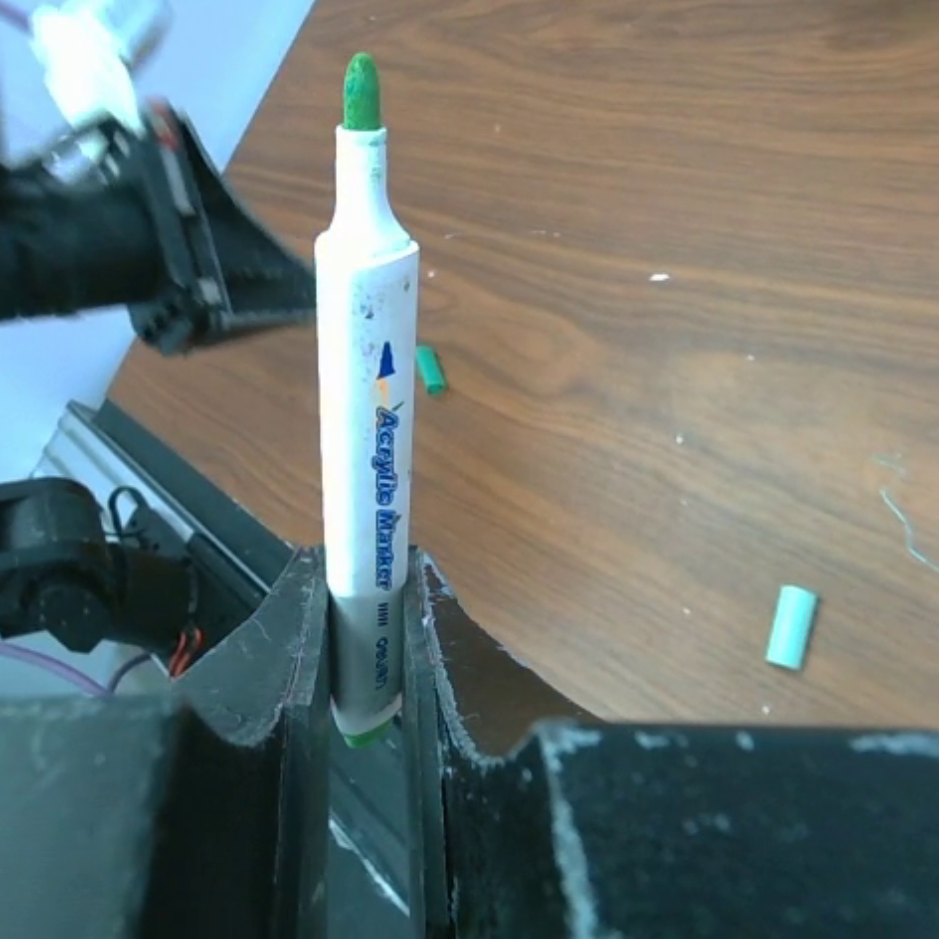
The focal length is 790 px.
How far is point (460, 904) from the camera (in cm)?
6.7
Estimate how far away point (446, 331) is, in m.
0.470
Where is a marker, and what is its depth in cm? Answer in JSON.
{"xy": [367, 253], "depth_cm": 9.1}
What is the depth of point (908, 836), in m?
0.031
